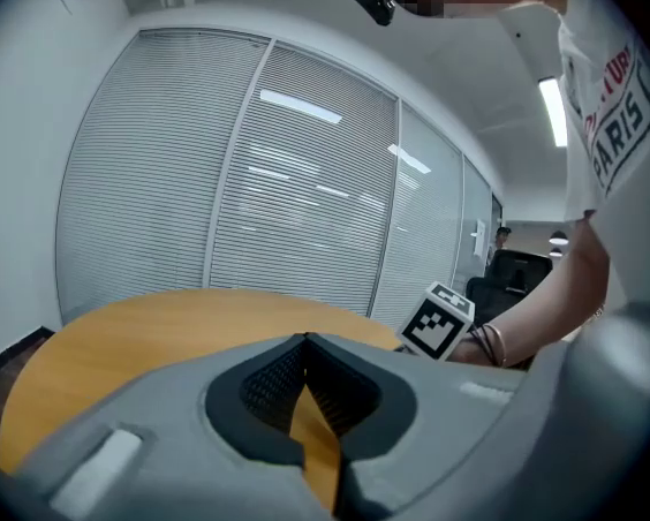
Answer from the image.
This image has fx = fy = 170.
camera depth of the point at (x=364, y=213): 112 cm.
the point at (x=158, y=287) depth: 68 cm.
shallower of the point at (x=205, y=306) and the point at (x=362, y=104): The point at (x=205, y=306).
